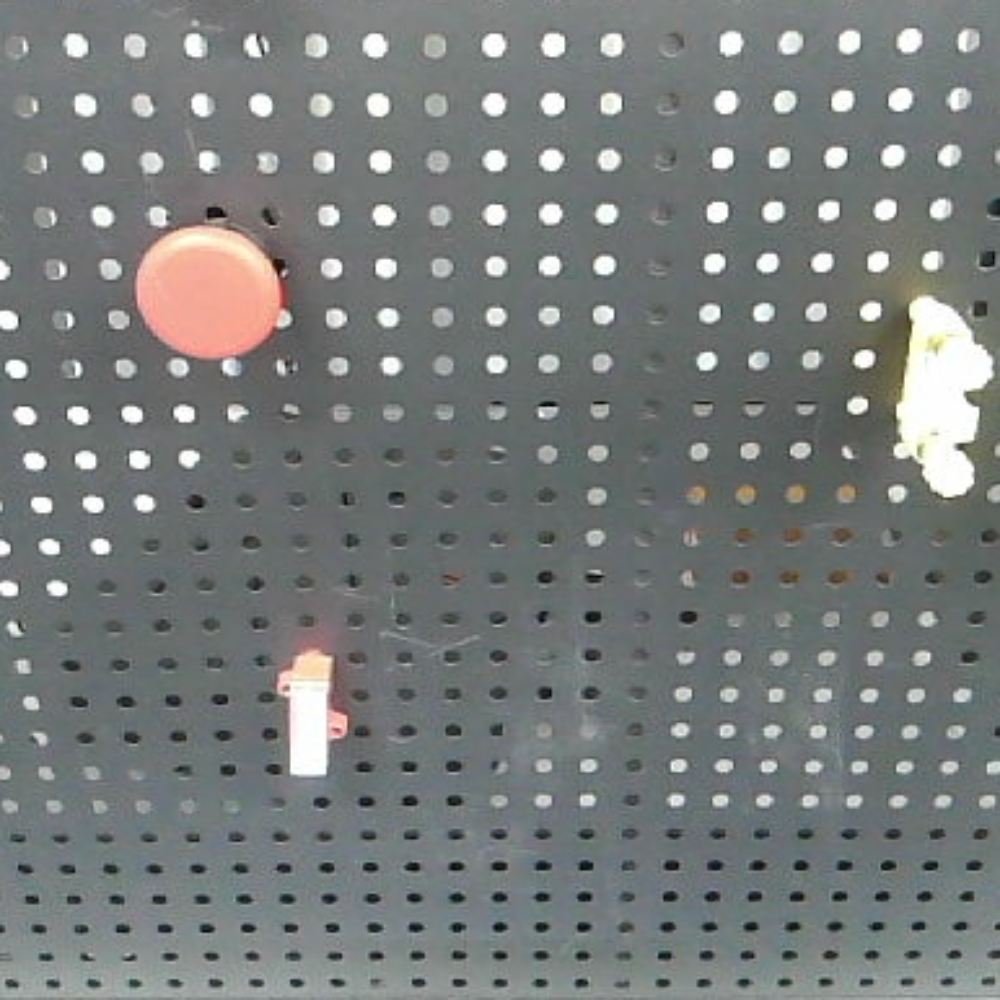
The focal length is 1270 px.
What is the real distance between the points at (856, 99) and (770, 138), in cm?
2.5
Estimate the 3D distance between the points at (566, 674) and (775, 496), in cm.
9.6
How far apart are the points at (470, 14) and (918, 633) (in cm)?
25.1
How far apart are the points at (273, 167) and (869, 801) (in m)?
0.31
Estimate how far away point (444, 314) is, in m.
0.37
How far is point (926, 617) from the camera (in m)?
0.43
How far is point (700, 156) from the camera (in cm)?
35.4
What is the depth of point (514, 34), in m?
0.34
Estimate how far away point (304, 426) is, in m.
0.39
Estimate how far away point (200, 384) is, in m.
0.38
